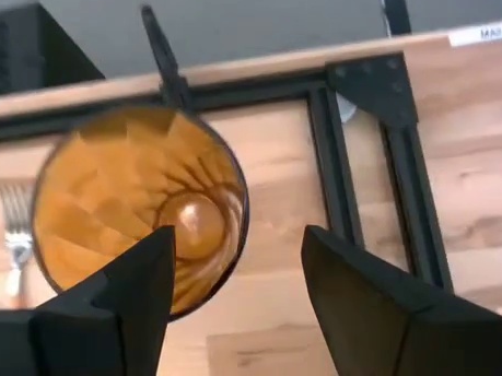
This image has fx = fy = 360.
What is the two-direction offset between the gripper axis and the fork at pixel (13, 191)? left by 186 mm / down by 66 mm
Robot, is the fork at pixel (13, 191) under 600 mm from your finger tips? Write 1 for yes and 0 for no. 1
